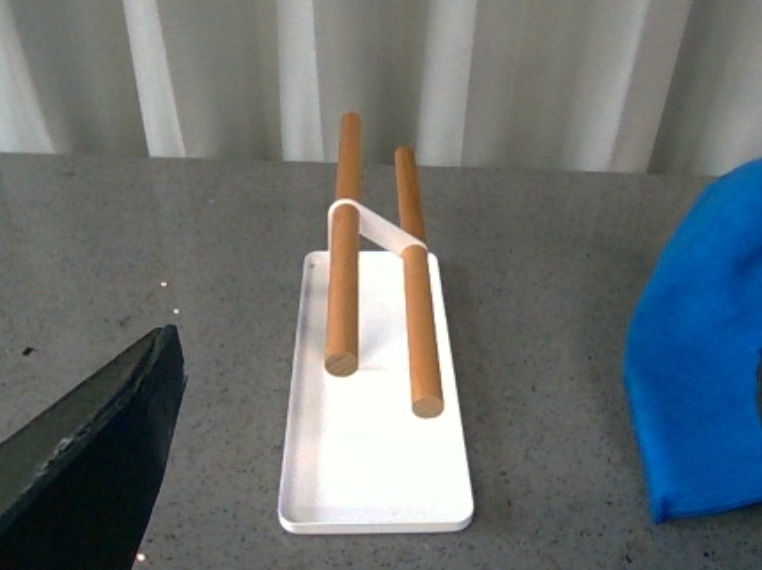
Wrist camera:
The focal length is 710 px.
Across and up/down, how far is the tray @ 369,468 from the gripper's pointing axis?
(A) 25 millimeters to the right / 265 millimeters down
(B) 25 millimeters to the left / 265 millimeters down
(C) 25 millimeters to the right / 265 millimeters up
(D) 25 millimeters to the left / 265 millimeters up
B

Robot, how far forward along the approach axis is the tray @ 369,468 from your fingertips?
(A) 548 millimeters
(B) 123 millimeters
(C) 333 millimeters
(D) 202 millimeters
D

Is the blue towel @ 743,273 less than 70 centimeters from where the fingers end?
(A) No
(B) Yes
B

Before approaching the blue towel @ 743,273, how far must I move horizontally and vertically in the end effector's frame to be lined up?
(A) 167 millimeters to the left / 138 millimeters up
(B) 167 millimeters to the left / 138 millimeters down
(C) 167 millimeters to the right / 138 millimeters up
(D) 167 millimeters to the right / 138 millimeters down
D

